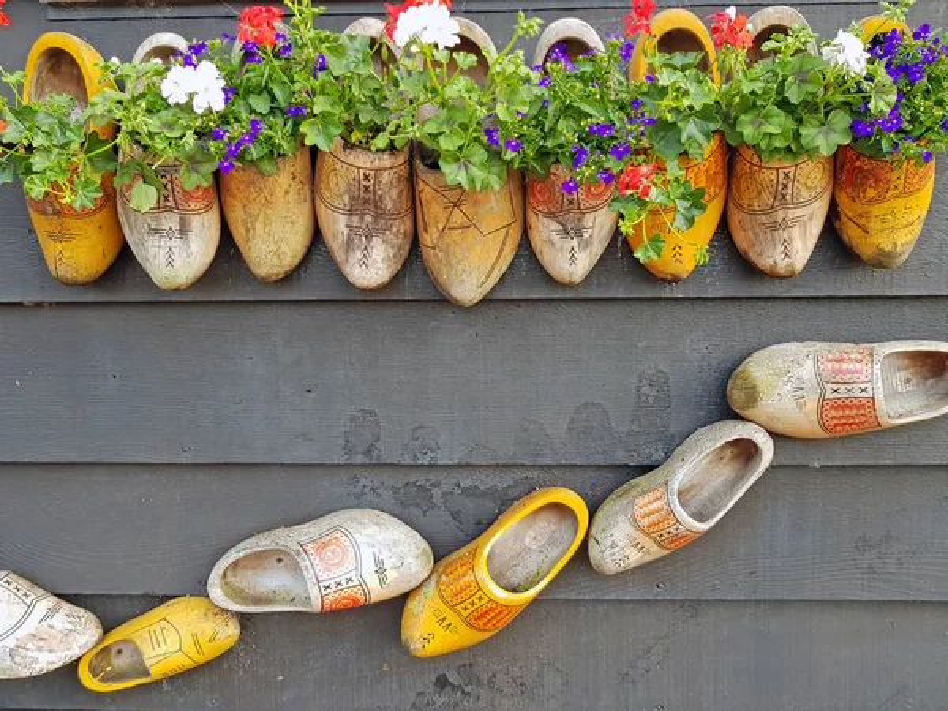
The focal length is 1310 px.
A grasp on the orange patterned clog at pixel x=495, y=574 requires a jaw opening of about 0.09 m.
Based on the photo, the length of the hanging clog planter at pixel x=468, y=217 is estimated at 0.30 m.
Along its longest axis, the weathered wooden clog at pixel x=694, y=171 measures 0.28 m.
A grasp on the hanging clog planter at pixel x=468, y=217 requires a jaw opening of about 0.11 m.
The width across the white painted clog at pixel x=323, y=564 works out to 0.10 m.
The estimate for the length of the white painted clog at pixel x=323, y=564 is 0.25 m.
